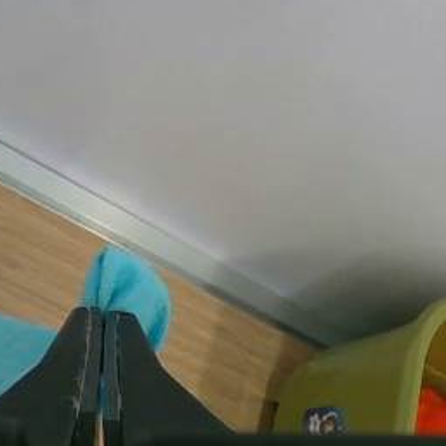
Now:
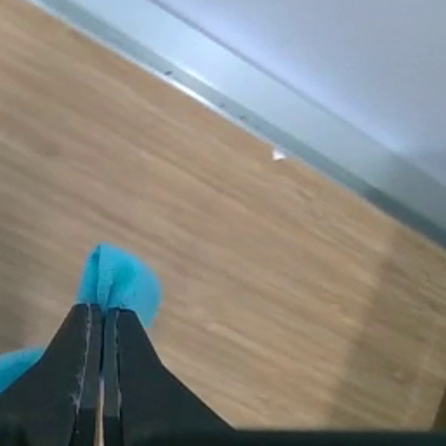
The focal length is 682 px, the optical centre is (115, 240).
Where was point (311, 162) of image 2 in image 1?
[168, 268]
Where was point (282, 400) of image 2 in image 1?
hidden
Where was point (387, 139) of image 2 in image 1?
[213, 253]
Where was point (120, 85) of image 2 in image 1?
[53, 227]
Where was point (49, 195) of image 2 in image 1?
[16, 290]
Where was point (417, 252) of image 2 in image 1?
[236, 319]
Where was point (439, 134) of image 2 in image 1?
[239, 248]
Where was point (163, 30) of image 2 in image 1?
[75, 195]
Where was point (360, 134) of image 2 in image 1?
[196, 251]
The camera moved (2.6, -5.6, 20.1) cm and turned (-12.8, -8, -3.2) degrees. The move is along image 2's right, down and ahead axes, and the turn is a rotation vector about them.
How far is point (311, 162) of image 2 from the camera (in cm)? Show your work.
Match in image 1: (168, 268)
Lens distortion: small
Without the rotation = (168, 268) rotated by (12.8, 8, 3.2) degrees = (270, 119)
Disparity in y = 119 - 162 = -43 px
Pixels from centre = 119 - 240 = -121 px
Depth = (focal length × move down - pixels from centre × move ahead) / disparity = (682 × (-5.6) - (-121) × 20.1) / (-43) = (-3819.2 - (-2432.1)) / (-43) = -1387.1 / (-43) = 32.3 cm
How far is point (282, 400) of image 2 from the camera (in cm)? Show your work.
Match in image 1: hidden, so can't triangulate
Depth by eye ≈ 30.6 cm
